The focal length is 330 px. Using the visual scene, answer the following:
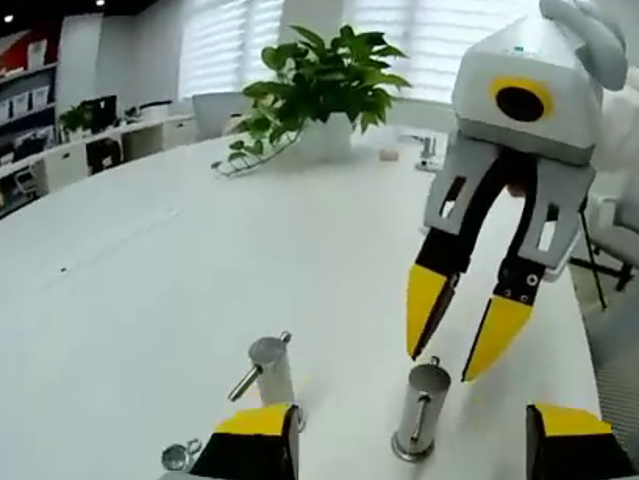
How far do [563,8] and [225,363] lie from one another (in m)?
0.299

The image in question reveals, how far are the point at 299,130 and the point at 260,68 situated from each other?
8.907 feet

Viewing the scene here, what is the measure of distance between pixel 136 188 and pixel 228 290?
0.507 m

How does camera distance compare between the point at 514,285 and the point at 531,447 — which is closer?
the point at 531,447

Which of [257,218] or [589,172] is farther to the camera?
[257,218]

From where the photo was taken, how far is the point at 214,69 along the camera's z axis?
3.295 metres

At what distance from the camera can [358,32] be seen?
2.253 meters

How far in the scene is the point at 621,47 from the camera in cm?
7.9

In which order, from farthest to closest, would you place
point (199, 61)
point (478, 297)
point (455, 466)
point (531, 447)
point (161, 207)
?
1. point (199, 61)
2. point (161, 207)
3. point (478, 297)
4. point (455, 466)
5. point (531, 447)

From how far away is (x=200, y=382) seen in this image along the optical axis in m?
0.213

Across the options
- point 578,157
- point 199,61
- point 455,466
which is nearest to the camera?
point 578,157

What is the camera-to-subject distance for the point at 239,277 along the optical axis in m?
0.338

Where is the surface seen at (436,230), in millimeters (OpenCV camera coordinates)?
(61, -5, 165)

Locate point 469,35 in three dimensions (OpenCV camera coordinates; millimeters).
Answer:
(938, -1479, 1833)

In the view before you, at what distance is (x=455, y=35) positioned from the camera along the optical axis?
74.19 inches

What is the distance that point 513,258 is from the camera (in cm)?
13.9

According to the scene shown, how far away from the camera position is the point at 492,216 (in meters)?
0.513

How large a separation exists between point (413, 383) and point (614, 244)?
1.664m

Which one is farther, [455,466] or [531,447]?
[455,466]

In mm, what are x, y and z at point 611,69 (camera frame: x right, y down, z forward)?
(117, -80, 86)

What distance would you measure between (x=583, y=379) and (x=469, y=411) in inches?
4.39

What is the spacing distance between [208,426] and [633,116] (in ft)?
1.139

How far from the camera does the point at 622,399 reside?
0.519 feet
